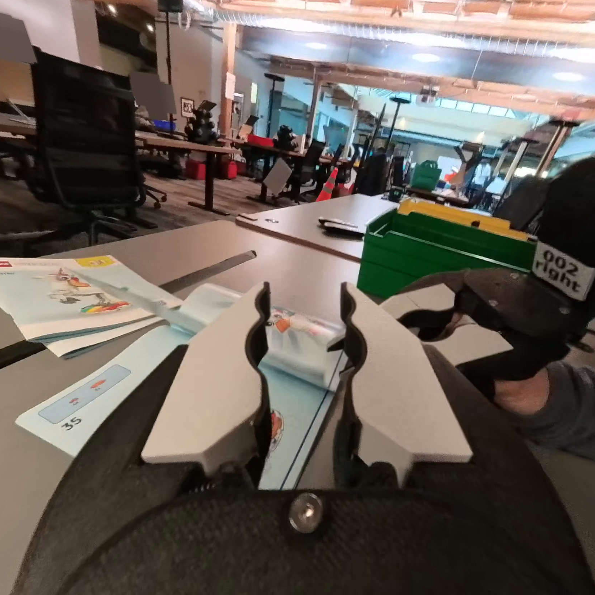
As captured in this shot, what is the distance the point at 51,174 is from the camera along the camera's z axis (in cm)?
153.6

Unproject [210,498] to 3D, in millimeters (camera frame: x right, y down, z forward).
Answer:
(-15, 36, 50)

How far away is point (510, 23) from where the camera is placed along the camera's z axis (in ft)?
13.42

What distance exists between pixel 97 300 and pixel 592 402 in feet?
1.42

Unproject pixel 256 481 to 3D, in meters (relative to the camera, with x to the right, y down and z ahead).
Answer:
(-0.024, 0.109, 0.165)

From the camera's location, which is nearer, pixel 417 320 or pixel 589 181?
pixel 589 181

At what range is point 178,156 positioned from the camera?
5.23 metres

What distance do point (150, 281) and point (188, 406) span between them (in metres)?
0.34

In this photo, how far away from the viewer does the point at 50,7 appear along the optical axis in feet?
16.68

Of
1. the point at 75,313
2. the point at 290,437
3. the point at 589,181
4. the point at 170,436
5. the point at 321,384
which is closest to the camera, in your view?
the point at 170,436

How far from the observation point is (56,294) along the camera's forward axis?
11.66 inches

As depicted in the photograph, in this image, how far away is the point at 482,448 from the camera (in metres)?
0.06

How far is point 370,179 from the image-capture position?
430.9 centimetres

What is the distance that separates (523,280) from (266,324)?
0.696 ft

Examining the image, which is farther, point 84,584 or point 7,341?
point 7,341

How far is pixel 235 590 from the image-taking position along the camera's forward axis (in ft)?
0.13

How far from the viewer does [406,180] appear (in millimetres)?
4466

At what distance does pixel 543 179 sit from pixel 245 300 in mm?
2394

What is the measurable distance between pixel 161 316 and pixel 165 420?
0.26 meters

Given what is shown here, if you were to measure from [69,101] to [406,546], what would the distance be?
2035mm

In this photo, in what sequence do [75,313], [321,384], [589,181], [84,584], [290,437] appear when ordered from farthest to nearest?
[75,313]
[321,384]
[290,437]
[589,181]
[84,584]

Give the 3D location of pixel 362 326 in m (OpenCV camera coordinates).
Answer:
(0.023, 0.011, 0.102)

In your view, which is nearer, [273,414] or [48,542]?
[48,542]
